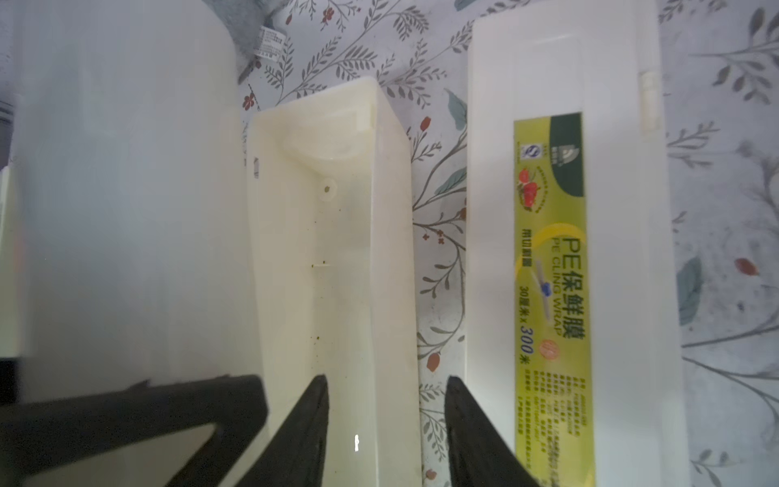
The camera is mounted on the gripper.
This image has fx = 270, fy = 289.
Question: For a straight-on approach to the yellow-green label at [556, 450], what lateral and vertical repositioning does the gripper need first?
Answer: Adjust 2.9 in right and 1.6 in down.

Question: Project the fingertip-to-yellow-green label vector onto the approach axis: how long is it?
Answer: 0.2 in from the fingertips.

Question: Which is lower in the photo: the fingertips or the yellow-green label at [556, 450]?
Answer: The yellow-green label at [556, 450] is lower in the photo.

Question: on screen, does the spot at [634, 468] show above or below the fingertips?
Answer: In the frame, the spot at [634, 468] is below the fingertips.

